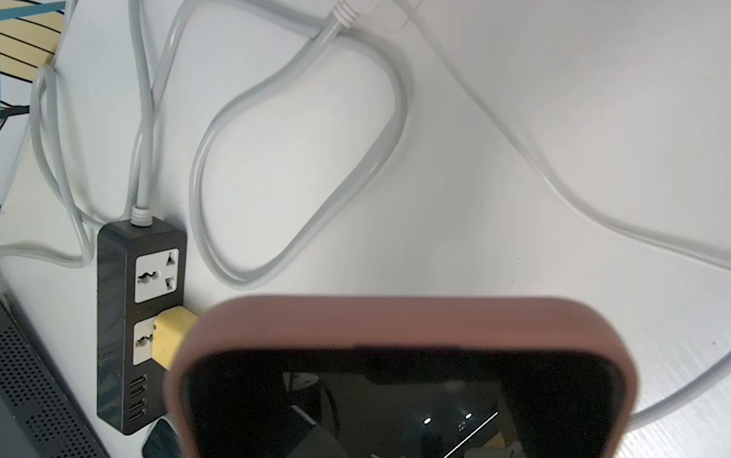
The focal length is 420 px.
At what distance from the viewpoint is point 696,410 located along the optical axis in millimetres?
179

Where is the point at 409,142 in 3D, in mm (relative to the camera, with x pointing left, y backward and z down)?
(-26, -234, -45)

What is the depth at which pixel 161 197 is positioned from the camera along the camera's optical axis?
343 mm

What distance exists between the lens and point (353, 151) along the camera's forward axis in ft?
0.831

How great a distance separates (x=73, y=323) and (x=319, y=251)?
321 mm

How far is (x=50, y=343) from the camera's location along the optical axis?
0.469m

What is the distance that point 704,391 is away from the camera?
177 millimetres

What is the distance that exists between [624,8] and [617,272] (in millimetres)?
110

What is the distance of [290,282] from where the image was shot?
0.292m

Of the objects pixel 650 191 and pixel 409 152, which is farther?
pixel 409 152

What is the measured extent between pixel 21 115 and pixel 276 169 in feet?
1.049

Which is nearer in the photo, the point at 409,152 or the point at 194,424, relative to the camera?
the point at 194,424

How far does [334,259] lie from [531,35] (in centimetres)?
16.1

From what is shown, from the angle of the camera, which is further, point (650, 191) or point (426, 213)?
point (426, 213)

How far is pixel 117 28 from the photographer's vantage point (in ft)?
1.122

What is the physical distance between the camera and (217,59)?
0.295 metres

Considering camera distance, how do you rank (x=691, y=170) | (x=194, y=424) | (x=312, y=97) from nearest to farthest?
(x=194, y=424) < (x=691, y=170) < (x=312, y=97)

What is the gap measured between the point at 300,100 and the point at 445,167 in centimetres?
10.2

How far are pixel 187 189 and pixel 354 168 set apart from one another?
0.146 meters

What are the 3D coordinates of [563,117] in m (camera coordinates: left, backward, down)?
(-0.095, -0.194, -0.049)

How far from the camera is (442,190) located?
22.9cm

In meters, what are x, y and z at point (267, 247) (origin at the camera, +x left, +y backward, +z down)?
(0.067, -0.297, 0.013)

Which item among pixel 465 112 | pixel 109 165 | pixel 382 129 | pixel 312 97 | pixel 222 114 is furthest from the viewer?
pixel 109 165
